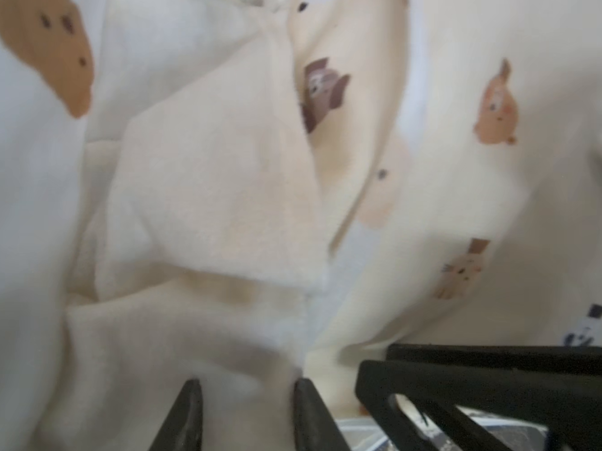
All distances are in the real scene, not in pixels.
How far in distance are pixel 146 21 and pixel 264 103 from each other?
0.228 feet

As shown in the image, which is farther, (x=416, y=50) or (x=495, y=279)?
(x=495, y=279)

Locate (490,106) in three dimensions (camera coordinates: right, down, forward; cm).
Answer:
(6.8, -4.1, 12.7)

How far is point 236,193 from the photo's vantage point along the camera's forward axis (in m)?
0.087

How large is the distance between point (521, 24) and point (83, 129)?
163 millimetres

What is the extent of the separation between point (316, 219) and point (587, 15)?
0.129m

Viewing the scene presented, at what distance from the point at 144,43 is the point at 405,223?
0.123 meters

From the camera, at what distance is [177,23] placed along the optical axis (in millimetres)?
125

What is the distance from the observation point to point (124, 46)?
113 mm

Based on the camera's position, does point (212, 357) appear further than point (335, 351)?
No

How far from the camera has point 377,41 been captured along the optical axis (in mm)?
115

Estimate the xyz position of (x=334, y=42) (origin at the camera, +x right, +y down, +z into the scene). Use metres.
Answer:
(0.012, -0.068, 0.123)

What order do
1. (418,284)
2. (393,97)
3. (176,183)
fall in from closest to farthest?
(176,183)
(393,97)
(418,284)

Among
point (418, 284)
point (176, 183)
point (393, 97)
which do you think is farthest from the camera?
point (418, 284)

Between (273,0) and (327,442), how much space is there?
167mm

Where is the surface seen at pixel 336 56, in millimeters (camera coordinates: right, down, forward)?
(12, -61, 121)

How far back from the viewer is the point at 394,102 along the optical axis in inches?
4.08

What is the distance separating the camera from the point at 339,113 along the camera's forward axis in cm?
11.2

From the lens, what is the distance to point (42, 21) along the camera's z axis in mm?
74

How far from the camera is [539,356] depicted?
0.120 meters

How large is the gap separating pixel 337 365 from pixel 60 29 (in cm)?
15.3

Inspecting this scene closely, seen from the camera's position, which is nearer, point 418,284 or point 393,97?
point 393,97

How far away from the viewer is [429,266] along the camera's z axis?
127 mm
